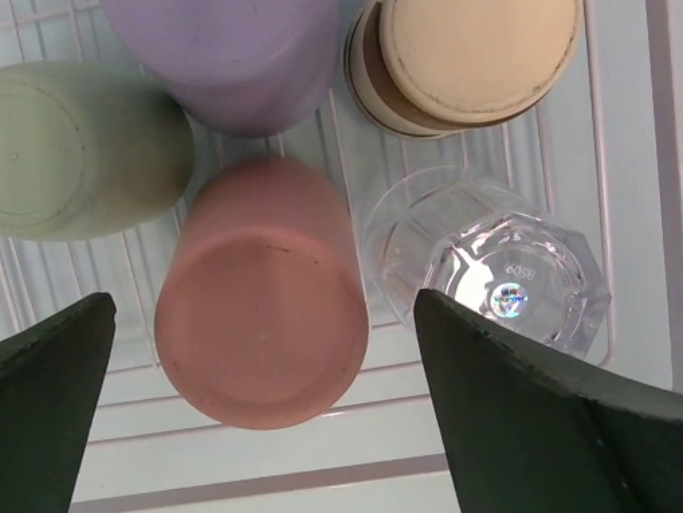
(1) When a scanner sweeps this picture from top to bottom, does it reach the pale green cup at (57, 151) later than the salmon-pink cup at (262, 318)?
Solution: No
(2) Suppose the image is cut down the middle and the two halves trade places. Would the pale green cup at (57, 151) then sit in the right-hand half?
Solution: Yes
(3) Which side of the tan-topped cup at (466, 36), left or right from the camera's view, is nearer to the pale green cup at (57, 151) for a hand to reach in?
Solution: Left
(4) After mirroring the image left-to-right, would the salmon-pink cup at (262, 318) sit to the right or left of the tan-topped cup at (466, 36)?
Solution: Right
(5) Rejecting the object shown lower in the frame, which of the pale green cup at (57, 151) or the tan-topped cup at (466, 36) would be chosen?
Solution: The tan-topped cup
